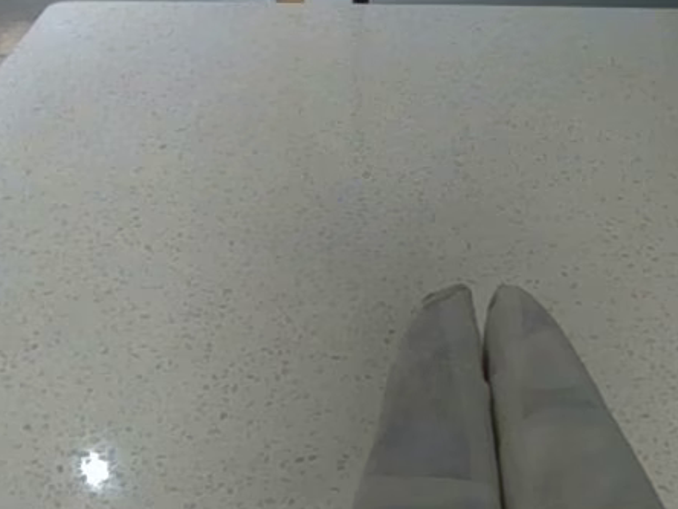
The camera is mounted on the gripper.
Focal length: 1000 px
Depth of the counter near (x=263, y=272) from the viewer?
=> Approximately 51.9 centimeters.
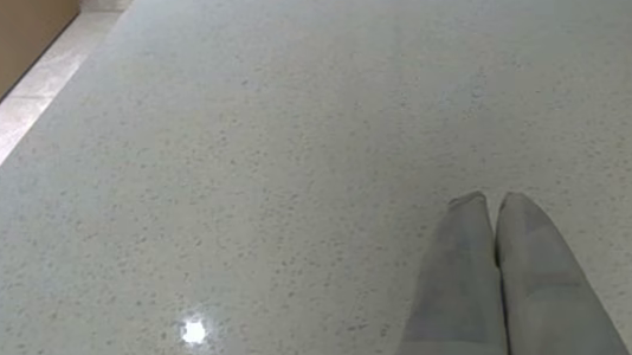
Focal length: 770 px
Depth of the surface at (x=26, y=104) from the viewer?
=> Approximately 265.2 centimeters.
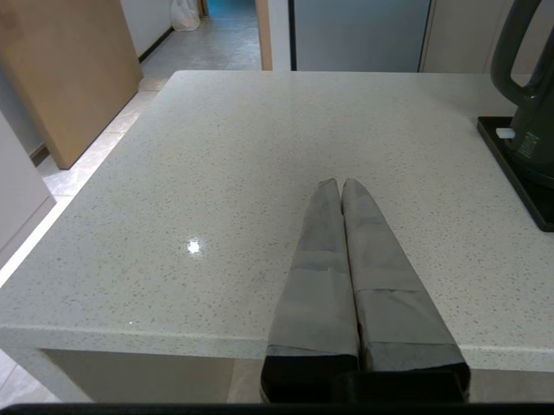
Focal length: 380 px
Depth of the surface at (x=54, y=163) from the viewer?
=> Approximately 231.9 centimeters.
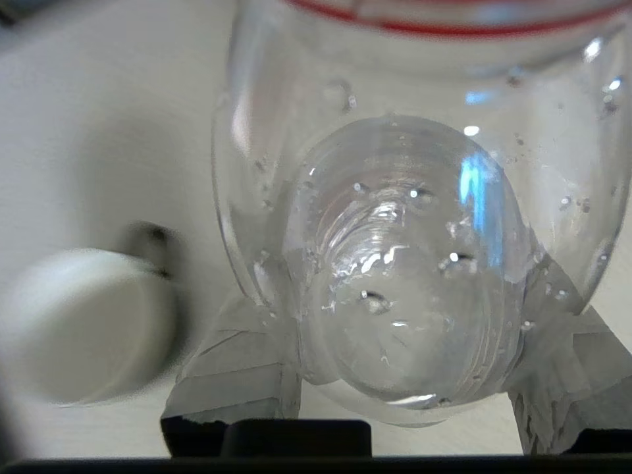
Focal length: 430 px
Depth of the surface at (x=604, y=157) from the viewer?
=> Approximately 32.3 centimeters.
